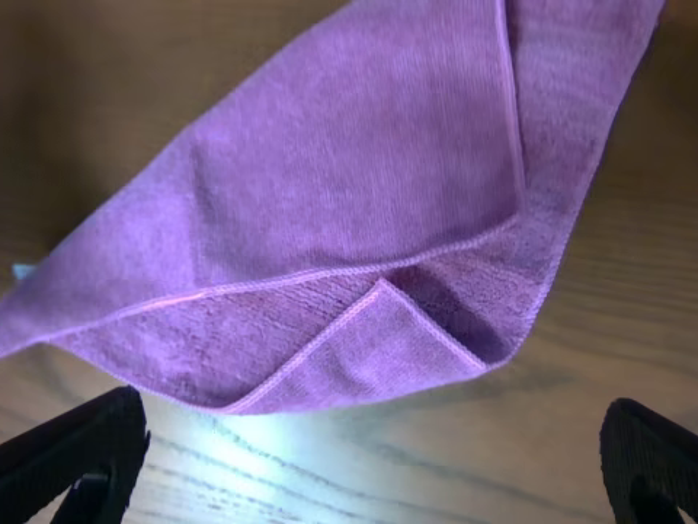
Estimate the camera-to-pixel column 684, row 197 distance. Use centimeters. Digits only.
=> 22.2
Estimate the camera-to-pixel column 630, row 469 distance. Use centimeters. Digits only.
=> 8.3
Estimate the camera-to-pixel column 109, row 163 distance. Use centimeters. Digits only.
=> 27.1
